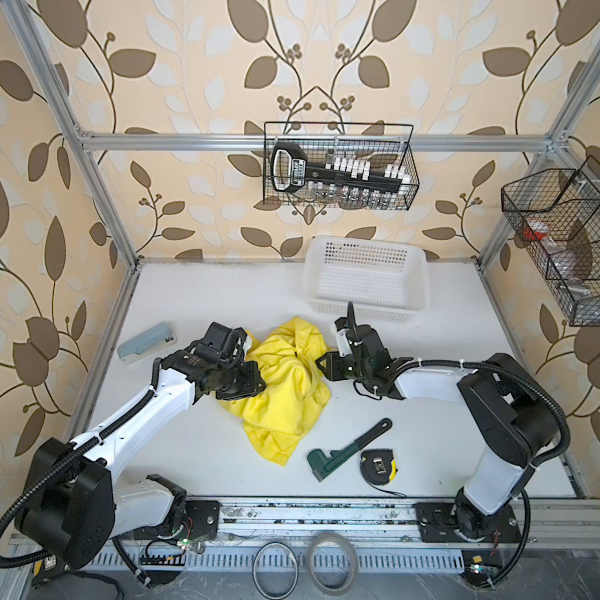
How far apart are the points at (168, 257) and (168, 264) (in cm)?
4.7
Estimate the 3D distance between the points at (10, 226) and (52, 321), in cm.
24.5
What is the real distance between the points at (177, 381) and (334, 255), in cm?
74.9
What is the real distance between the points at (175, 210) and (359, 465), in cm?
86.3
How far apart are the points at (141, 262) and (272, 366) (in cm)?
67.4
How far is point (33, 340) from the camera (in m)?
0.80
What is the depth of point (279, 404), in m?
0.78
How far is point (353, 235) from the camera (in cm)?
118.2
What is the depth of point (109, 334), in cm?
110.3
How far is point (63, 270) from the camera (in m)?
0.90
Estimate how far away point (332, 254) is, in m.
1.18
